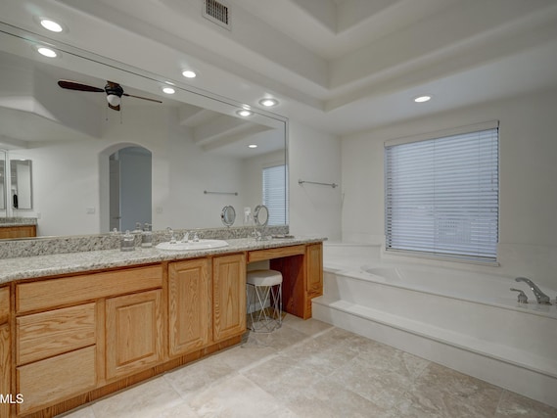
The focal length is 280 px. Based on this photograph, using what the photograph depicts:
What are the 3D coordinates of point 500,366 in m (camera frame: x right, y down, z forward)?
(1.38, 0.98, 1.80)

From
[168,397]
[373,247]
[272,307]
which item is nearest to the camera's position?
[168,397]

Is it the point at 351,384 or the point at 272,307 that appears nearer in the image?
the point at 351,384

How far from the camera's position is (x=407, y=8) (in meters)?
2.11

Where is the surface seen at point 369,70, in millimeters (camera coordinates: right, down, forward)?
(807, -1233, 2518)

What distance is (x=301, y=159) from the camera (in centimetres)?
348

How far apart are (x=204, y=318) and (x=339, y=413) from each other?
1.01m

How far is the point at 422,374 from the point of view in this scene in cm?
191

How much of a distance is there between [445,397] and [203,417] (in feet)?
4.60

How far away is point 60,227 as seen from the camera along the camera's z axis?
1.81m

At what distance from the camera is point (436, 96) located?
2.69 metres

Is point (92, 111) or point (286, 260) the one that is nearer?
point (92, 111)

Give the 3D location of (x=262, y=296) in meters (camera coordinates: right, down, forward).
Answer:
(-0.18, 0.96, 3.05)

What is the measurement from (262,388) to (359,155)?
123 inches

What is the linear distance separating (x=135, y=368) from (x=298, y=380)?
40.0 inches

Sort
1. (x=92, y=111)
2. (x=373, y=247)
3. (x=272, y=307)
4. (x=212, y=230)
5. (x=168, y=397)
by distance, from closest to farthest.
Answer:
(x=168, y=397)
(x=92, y=111)
(x=212, y=230)
(x=272, y=307)
(x=373, y=247)

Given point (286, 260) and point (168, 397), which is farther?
point (286, 260)

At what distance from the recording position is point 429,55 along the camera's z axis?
2198 millimetres

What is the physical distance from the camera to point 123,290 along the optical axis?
158 centimetres

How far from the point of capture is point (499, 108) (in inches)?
112

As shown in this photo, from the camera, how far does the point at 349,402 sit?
1.62 metres

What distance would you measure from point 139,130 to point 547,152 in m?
3.60

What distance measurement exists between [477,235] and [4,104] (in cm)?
415
